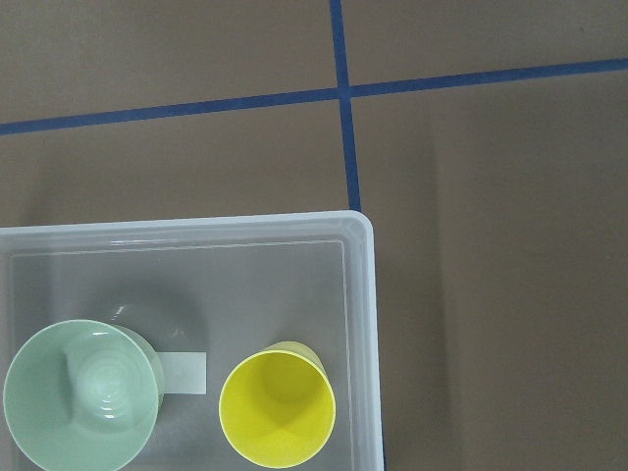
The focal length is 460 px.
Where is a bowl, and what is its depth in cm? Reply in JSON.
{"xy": [83, 393], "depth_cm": 37.8}
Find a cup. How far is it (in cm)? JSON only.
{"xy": [277, 406], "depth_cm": 36.5}
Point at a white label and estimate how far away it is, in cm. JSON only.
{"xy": [184, 373], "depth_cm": 38.4}
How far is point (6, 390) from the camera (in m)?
0.341
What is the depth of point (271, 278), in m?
0.384
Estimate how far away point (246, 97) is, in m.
0.392
